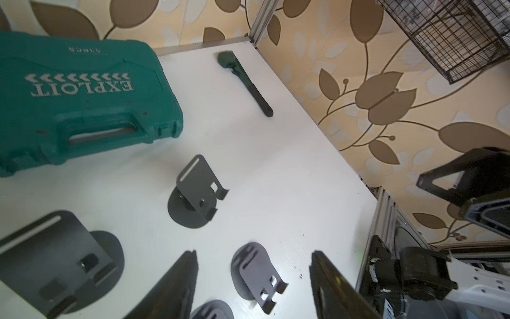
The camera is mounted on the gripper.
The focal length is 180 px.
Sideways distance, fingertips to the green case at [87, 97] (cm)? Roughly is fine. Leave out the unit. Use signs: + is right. -25
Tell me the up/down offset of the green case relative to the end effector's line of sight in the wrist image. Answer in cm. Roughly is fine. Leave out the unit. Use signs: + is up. 4
